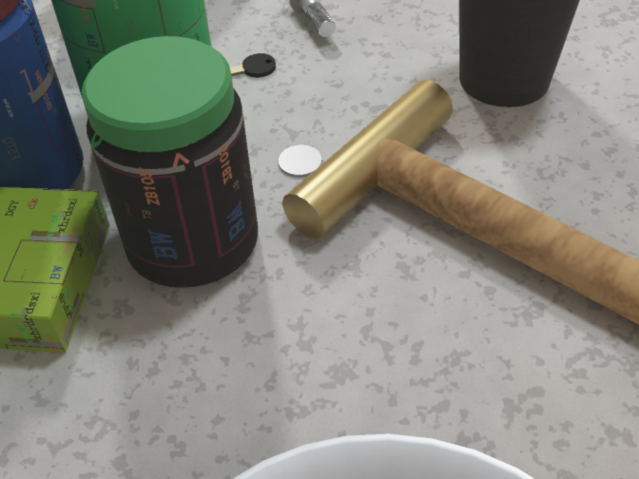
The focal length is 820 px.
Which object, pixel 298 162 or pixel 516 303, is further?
pixel 298 162

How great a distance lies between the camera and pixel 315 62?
50.1cm

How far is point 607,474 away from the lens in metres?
0.318

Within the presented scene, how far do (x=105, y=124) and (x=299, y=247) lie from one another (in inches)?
4.86

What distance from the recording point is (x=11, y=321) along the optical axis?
13.69 inches

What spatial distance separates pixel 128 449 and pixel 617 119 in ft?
1.024

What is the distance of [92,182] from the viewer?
0.437 m

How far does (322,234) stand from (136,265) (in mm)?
90

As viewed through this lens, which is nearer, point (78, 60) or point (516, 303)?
point (516, 303)

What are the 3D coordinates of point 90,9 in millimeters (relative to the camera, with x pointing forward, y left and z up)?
(369, 105, 105)

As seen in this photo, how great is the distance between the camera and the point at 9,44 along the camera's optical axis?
356mm

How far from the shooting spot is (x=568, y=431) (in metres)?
0.331

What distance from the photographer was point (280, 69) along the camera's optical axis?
1.633 ft

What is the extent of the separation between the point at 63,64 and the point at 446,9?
24.9 centimetres

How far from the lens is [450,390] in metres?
0.345

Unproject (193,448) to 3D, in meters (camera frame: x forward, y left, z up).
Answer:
(0.331, 0.051, -0.085)
